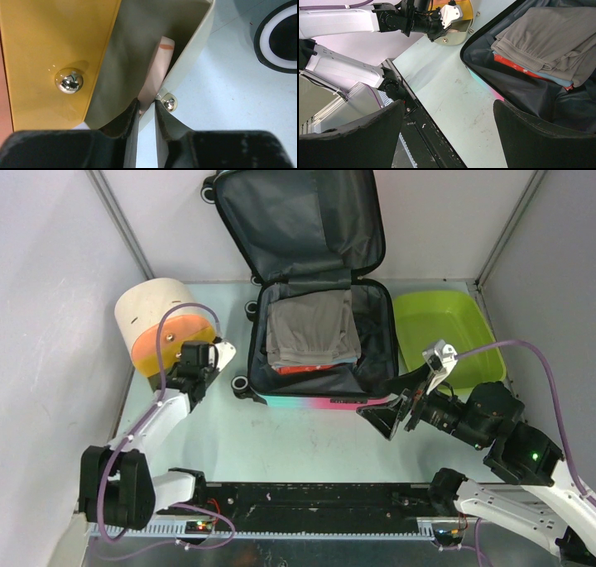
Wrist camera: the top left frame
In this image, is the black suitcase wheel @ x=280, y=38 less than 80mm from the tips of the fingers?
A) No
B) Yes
A
